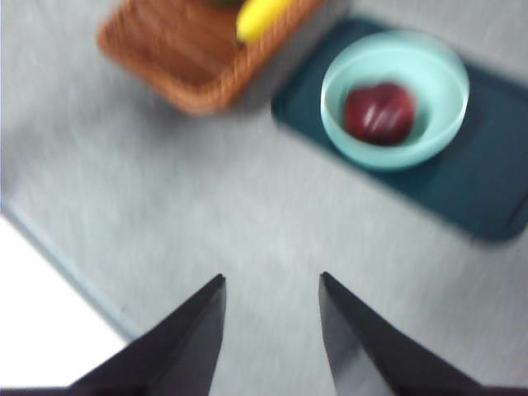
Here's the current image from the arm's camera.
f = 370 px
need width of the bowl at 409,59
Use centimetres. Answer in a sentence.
The estimated width of the bowl at 409,59 is 11.8 cm.
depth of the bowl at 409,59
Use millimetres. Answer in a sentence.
The z-distance from the camera to the bowl at 409,59 is 338 mm.
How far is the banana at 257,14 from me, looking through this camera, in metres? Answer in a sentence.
Relative to the camera, the banana at 257,14 sits at a depth of 0.385 m.
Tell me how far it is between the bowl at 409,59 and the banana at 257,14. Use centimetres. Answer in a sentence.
Measured in 3D, the distance from the bowl at 409,59 to the banana at 257,14 is 16.0 cm.
